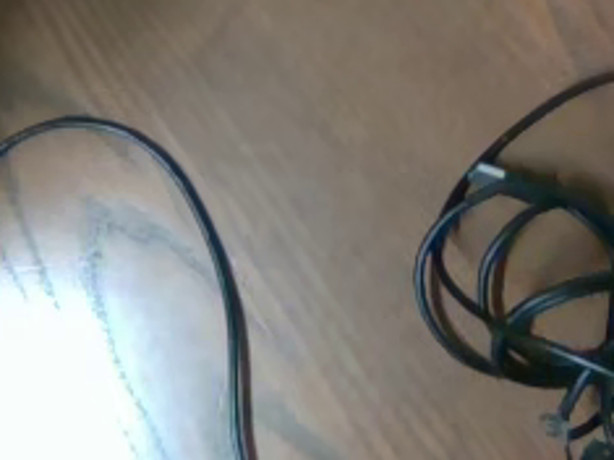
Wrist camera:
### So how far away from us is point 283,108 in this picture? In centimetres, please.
42.1 centimetres

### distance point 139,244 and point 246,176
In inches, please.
2.5 inches

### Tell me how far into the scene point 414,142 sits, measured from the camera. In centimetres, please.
41.8 centimetres

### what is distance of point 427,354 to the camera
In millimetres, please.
417 millimetres

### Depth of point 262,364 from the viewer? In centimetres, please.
41.9 centimetres

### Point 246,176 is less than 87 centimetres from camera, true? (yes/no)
yes

